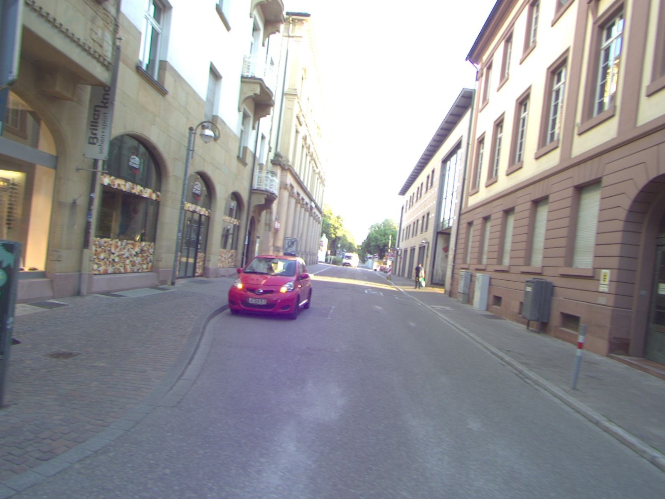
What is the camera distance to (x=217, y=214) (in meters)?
16.0

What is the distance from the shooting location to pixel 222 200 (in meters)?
16.4

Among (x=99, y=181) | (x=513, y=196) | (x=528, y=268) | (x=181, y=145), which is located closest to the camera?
(x=99, y=181)

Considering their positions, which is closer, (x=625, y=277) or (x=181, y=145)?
(x=625, y=277)

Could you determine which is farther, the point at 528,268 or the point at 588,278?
the point at 528,268

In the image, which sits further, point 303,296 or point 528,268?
point 528,268

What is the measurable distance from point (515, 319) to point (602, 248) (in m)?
4.94

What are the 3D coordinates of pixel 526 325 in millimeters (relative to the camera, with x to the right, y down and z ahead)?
(6234, 2351, 13241)

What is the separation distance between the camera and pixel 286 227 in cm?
3313

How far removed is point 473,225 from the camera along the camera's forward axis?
21.2 m

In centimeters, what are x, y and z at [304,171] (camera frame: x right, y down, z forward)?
(-265, -689, 3806)

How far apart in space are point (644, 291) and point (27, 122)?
13.0 metres

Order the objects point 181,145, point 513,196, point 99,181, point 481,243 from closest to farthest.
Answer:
point 99,181
point 181,145
point 513,196
point 481,243

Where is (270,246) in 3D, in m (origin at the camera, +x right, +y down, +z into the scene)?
(-4.31, -0.20, 28.31)

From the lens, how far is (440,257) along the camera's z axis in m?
31.9

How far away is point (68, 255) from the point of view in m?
7.93

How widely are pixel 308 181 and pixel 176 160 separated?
30632mm

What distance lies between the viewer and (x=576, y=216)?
37.5 ft

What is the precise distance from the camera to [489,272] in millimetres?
17655

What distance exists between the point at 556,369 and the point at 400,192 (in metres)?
53.0

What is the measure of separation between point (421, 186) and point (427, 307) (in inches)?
1068

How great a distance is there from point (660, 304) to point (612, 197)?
2486mm

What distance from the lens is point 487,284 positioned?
1722cm
